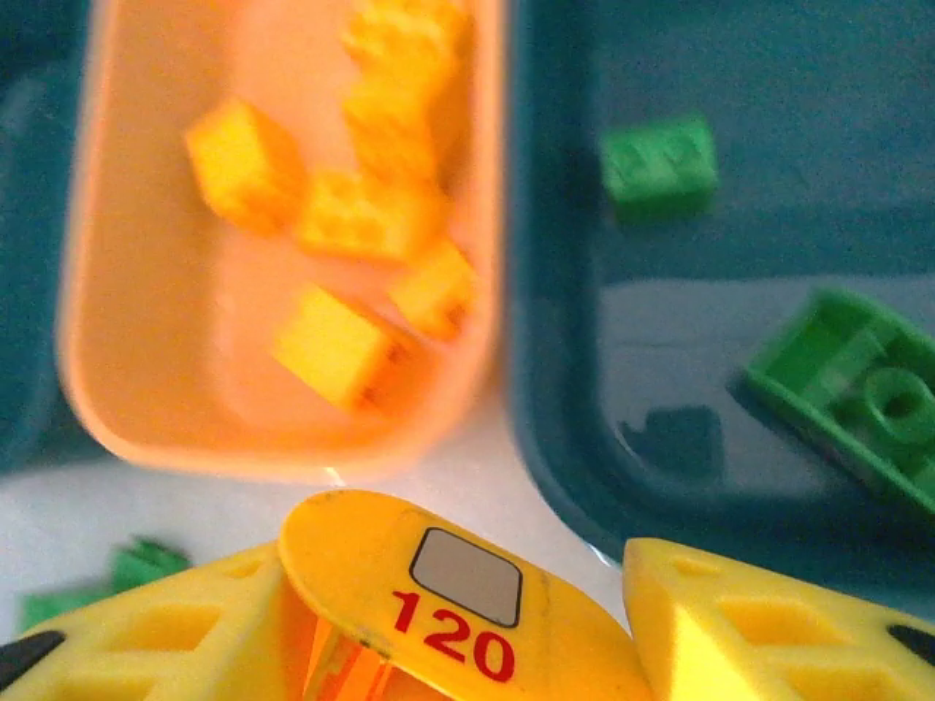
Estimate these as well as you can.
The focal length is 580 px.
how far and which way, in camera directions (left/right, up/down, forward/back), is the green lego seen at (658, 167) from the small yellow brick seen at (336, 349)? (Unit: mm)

right: 104, up: 56, back: 27

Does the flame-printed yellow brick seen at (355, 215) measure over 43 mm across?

no

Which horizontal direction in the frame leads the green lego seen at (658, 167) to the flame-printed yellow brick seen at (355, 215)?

left

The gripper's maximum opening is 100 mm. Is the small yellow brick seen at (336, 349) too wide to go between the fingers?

no

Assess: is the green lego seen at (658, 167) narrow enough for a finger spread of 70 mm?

yes

